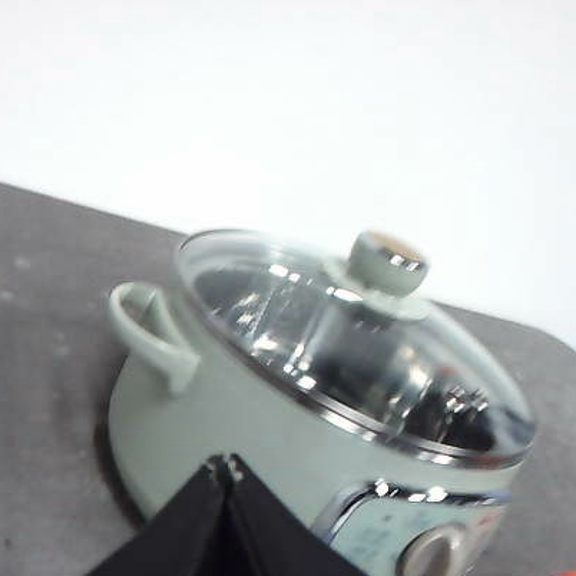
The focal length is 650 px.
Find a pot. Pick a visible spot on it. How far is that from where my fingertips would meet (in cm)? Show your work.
Where the fingertips would meet: at (223, 475), depth ≈ 13.3 cm
Pot: at (374, 476), depth ≈ 30.6 cm
Forward = object depth − fingertip depth = 30.6 − 13.3 = 17.3 cm
Right of the fingertips ≈ 7.1 cm
Down from the fingertips ≈ 3.5 cm
Distance = √(forward² + right² + down²) = √(17.3² + 7.1² + 3.5²) = 19.0 cm
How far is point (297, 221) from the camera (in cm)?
89.8
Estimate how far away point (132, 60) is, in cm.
72.9
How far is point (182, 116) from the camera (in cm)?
78.0
